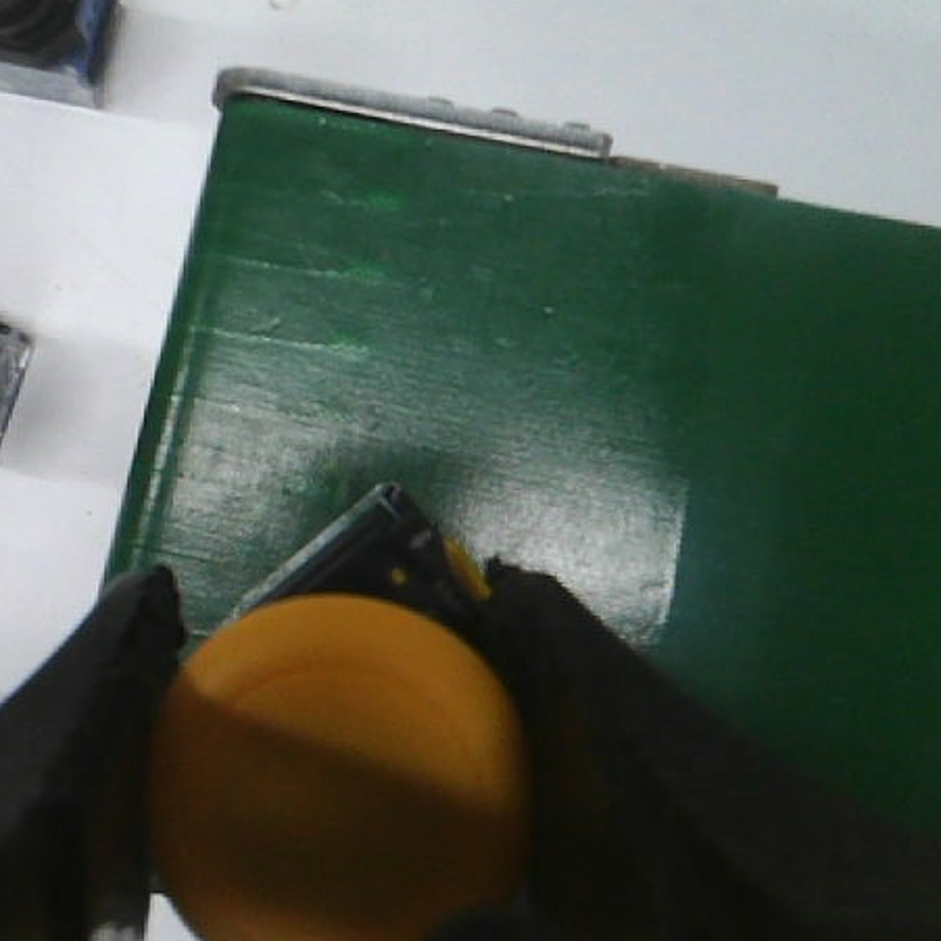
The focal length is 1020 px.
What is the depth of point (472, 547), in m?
0.20
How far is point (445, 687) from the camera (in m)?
0.10
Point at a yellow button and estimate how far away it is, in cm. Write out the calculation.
Position in the image: (341, 768)
Endpoints: (151, 775), (526, 775)
Apparent size = 526 − 151 = 375 px
Real size ≈ 3.8 cm
Distance from the camera = focal length × real size / apparent size = 1020 × 3.8 / 375 = 10.3 cm
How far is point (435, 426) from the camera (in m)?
0.20
